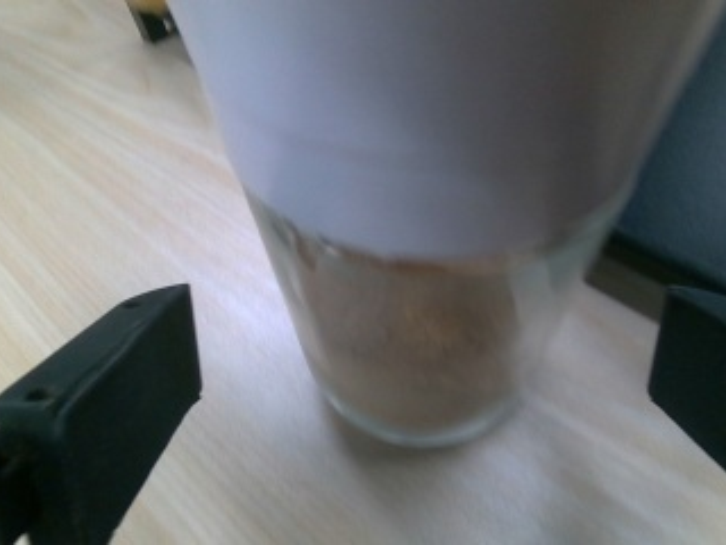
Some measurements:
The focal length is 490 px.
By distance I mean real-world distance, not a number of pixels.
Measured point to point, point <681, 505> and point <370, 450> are 71 millimeters apart.
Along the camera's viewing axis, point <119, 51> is 252 millimeters out.
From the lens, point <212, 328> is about 148 millimeters away.
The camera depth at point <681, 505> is 108 millimeters.
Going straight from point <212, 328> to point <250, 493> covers 51 millimeters.
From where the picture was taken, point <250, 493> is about 115 millimeters away.
